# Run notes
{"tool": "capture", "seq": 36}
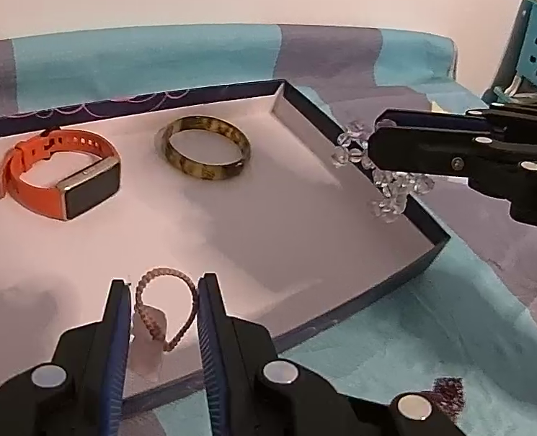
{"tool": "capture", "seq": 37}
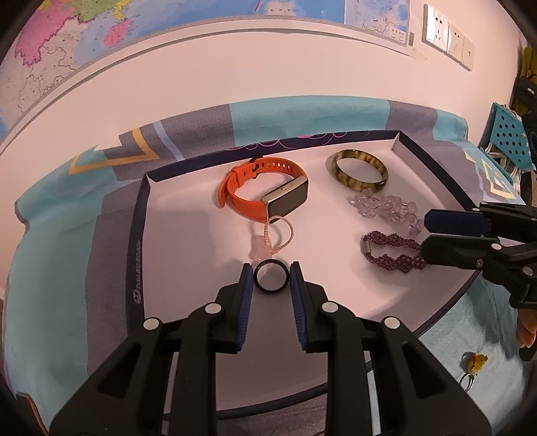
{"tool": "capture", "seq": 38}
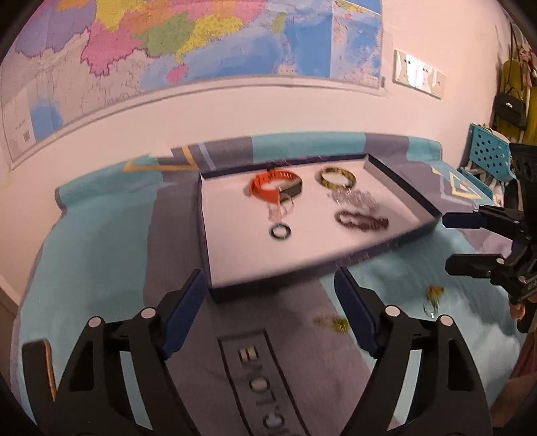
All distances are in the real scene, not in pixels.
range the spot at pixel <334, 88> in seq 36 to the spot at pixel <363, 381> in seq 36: 30.3 cm.
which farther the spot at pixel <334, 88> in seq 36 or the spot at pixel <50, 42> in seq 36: The spot at pixel <334, 88> in seq 36.
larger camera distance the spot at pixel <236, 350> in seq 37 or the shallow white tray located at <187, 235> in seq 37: The shallow white tray located at <187, 235> in seq 37.
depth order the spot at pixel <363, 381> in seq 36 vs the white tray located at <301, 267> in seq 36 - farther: The white tray located at <301, 267> in seq 36.
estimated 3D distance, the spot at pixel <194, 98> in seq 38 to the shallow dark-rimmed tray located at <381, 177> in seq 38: 34.7 cm.
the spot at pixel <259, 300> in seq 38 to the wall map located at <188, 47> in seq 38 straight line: 36.7 cm.
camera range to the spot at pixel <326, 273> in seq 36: 25.9 cm.
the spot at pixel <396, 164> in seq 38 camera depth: 38.4 cm.
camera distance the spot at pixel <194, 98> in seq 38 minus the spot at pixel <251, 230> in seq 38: 5.8 cm.
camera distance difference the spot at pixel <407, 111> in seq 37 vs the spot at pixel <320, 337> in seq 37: 20.9 cm.
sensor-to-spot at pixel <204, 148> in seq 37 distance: 23.7 cm.
